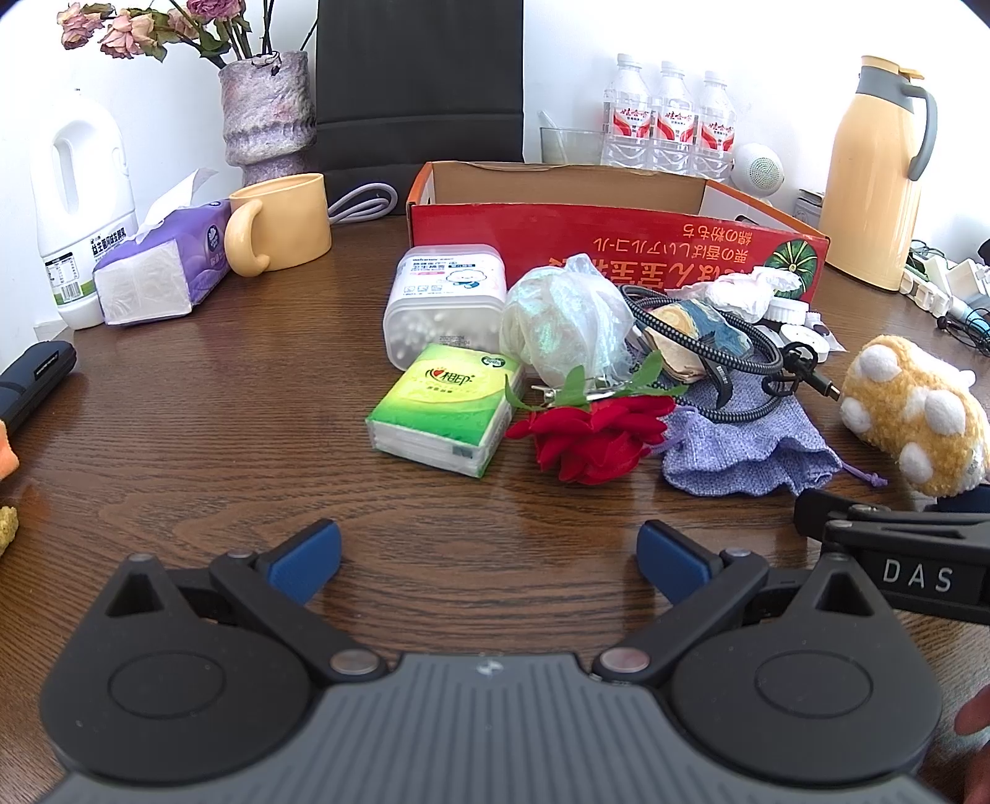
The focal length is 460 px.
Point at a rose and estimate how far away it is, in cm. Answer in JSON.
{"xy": [593, 439], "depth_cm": 15.5}
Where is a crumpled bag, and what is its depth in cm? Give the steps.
Position in the image: (567, 322)
Opposite edges: (501, 320), (634, 322)
Apparent size = sqrt((634 - 501)^2 + (322 - 320)^2) = 133 px
Physical size ≈ 6.0 cm
Depth = focal length * physical size / apparent size = 460 * 6.0 / 133 = 20.8 cm
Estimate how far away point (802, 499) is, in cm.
14.5
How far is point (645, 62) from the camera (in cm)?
47.1
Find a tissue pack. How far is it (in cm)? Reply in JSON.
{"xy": [446, 407], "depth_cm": 18.6}
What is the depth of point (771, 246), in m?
0.285
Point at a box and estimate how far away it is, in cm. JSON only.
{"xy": [593, 242], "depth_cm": 28.5}
